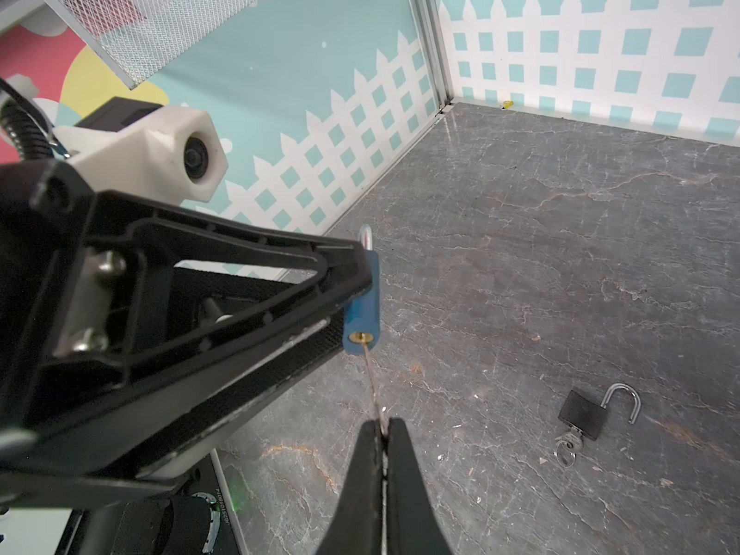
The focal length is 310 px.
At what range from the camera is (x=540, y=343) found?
33.6 cm

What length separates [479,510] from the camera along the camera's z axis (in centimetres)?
28.7

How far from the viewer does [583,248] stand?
36.8 cm

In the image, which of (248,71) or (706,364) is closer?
(706,364)

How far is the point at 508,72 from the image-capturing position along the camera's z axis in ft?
1.815

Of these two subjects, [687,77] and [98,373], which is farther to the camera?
[687,77]

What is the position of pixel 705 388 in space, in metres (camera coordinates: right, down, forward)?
(0.293, 0.091, 0.260)

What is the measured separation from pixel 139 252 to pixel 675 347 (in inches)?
16.09

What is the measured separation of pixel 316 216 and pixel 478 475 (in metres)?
0.511

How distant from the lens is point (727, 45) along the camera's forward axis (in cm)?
33.0

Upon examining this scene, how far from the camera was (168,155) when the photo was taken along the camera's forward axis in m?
0.132

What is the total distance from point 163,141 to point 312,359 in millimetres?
105

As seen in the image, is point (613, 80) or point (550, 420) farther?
point (613, 80)

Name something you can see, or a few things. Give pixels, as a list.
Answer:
- thin silver key [374, 388]

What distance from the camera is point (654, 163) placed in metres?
0.384

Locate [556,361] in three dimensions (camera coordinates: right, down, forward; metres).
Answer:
(0.197, 0.082, 0.320)

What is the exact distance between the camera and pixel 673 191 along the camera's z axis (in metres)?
0.356

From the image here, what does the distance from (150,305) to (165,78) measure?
47.4 centimetres
